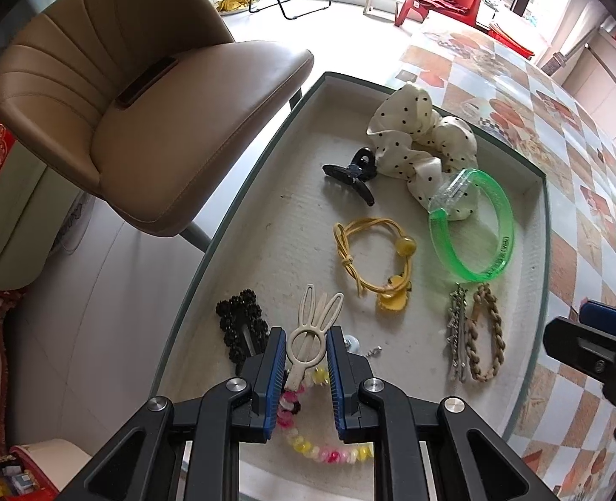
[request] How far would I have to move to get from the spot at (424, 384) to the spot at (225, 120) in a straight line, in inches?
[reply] 16.9
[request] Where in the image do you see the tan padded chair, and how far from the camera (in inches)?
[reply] (155, 104), 15.8 inches
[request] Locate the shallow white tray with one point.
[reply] (260, 163)
